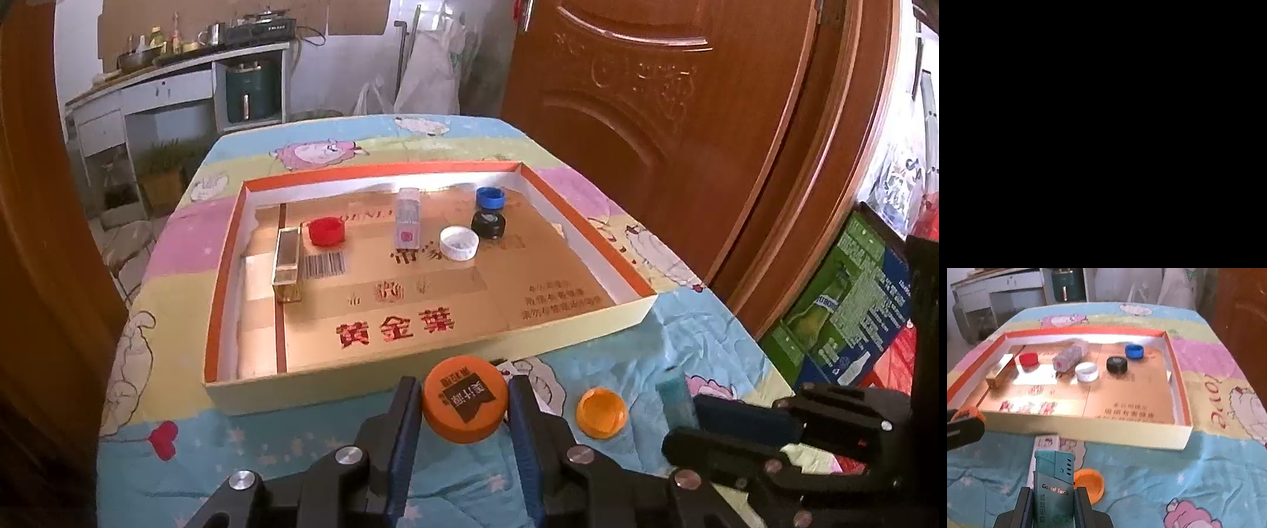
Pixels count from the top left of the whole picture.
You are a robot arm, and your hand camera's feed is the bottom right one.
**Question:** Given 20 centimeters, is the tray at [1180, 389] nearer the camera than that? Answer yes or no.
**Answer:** No

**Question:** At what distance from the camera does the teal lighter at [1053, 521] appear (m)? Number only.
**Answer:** 0.099

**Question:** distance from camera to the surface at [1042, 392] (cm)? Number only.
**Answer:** 28.5

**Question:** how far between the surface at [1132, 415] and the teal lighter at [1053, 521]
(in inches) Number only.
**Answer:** 6.6

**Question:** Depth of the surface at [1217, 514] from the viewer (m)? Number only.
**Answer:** 0.161

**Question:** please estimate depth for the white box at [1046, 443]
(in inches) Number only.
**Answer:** 8.3

